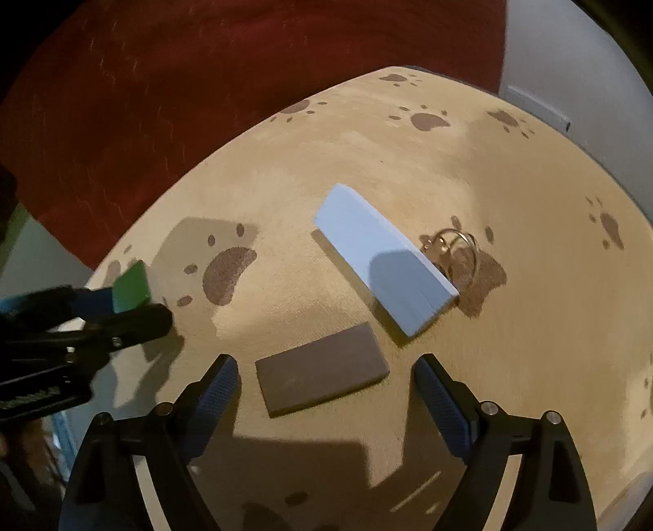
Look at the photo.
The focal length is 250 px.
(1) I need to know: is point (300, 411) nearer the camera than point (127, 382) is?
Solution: yes
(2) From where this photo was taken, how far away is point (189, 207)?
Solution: The camera sees point (189, 207) at a depth of 19.8 cm.
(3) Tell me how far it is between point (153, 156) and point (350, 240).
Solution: Point (350, 240) lies at a distance from point (153, 156) of about 23.9 cm.
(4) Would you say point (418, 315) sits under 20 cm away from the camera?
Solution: yes
